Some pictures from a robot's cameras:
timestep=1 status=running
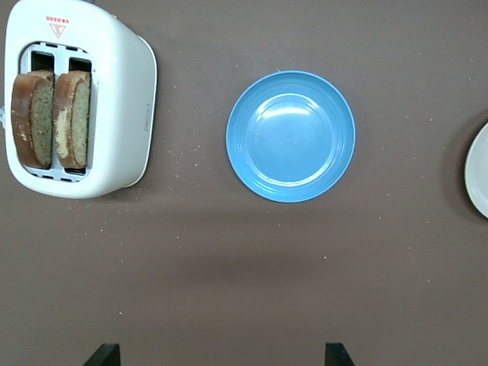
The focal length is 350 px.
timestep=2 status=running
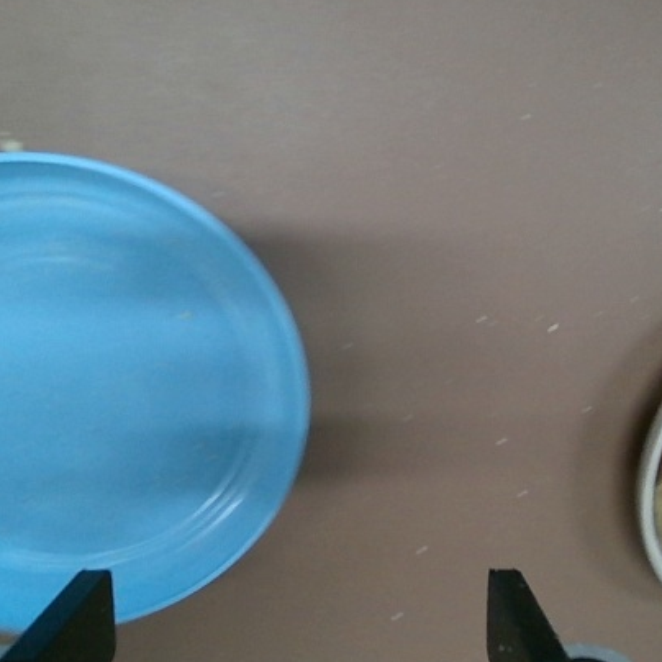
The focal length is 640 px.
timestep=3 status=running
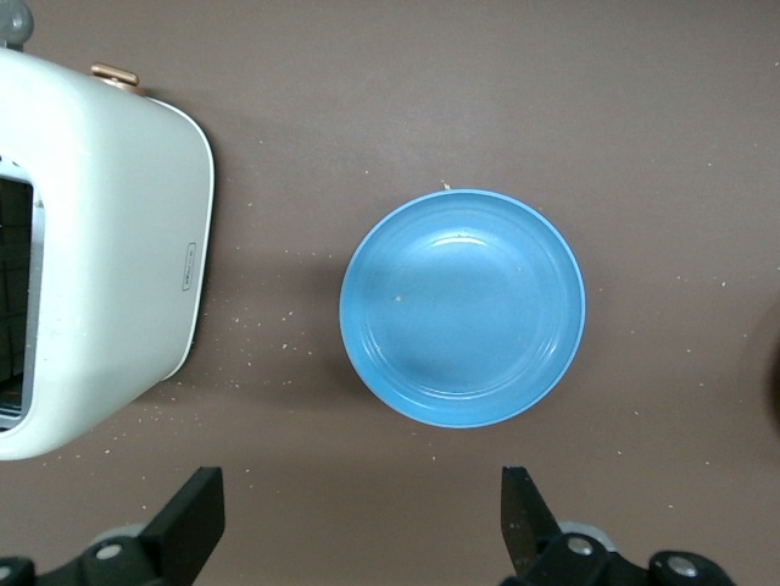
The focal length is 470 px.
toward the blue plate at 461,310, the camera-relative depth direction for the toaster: farther
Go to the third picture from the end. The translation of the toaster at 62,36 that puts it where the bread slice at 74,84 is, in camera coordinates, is 2.3 centimetres right, 6.0 centimetres down and 1.9 centimetres back.
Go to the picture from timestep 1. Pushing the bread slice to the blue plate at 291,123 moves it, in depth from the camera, farther
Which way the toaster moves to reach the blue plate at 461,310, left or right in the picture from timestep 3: right.
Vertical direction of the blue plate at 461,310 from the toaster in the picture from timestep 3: down
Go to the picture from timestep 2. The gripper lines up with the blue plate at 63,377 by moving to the left.
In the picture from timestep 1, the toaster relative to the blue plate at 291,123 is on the left.
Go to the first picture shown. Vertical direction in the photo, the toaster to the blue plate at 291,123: down.
